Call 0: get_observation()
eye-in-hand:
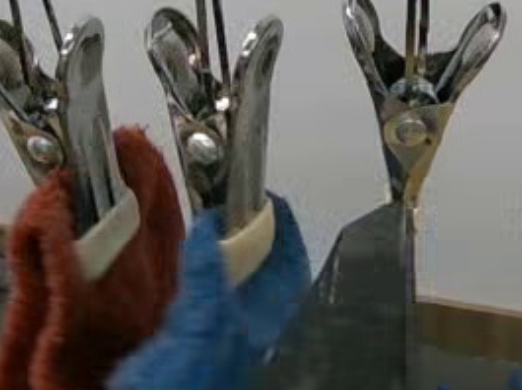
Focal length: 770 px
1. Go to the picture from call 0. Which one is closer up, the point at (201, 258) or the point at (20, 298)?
The point at (201, 258)
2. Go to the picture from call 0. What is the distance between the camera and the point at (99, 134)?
172 millimetres
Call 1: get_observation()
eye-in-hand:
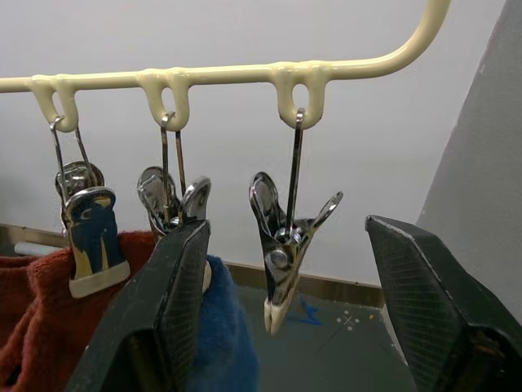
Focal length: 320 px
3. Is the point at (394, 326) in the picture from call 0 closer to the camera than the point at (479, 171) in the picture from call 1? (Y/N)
Y
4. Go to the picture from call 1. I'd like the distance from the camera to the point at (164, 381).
64 millimetres
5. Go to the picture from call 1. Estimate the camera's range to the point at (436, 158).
799 millimetres
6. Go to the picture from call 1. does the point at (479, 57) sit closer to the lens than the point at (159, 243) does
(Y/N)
N
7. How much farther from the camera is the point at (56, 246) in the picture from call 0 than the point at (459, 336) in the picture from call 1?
101 millimetres
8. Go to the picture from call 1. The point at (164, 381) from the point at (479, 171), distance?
787 millimetres
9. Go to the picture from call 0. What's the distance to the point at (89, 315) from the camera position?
164 millimetres
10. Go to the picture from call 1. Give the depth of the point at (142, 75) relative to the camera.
144 millimetres
